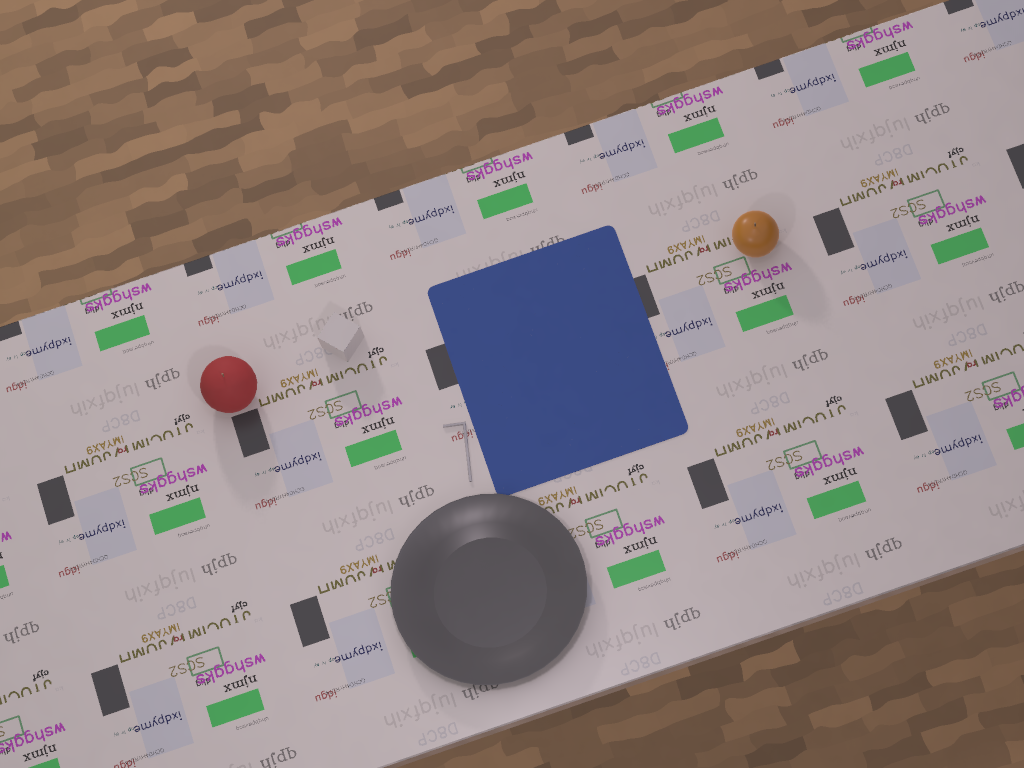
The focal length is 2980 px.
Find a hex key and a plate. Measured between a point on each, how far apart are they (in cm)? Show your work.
Hex key: at (466, 445), depth ≈ 408.5 cm
Plate: at (488, 589), depth ≈ 401.6 cm
Difference in the image plane ≈ 19.5 cm
Depth difference = 408.5 - 401.6 = 6.9 cm
Distance = √(difference in the image plane² + depth difference²) = √(19.5² + 6.9²) = 20.7 cm
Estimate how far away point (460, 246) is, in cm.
418.5
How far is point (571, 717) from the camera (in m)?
4.849
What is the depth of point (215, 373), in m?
4.084
